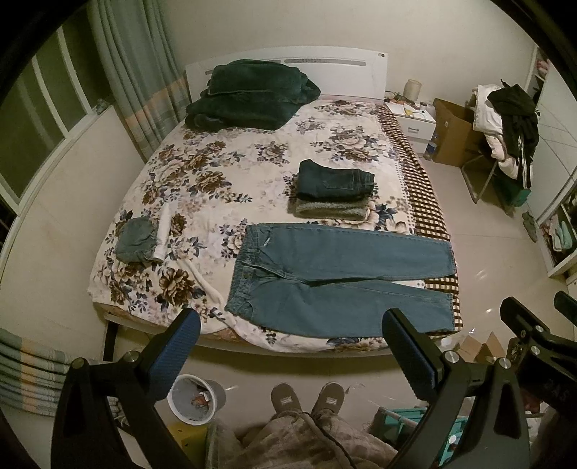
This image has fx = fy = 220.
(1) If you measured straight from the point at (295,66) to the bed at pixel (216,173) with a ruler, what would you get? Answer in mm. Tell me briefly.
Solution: The straight-line distance between the point at (295,66) and the bed at pixel (216,173) is 1351 mm.
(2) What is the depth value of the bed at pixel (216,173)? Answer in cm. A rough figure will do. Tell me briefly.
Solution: From the viewpoint of this photo, the bed at pixel (216,173) is 116 cm away.
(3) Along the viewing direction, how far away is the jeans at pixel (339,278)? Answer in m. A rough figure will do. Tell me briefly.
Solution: The jeans at pixel (339,278) lies at roughly 0.81 m from the camera.
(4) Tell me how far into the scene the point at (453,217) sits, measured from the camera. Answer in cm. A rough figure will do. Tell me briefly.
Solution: The point at (453,217) is at a depth of 158 cm.
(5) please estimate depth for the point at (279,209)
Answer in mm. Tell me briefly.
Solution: The camera is separated from the point at (279,209) by 1002 mm.
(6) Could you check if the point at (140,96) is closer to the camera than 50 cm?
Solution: No.
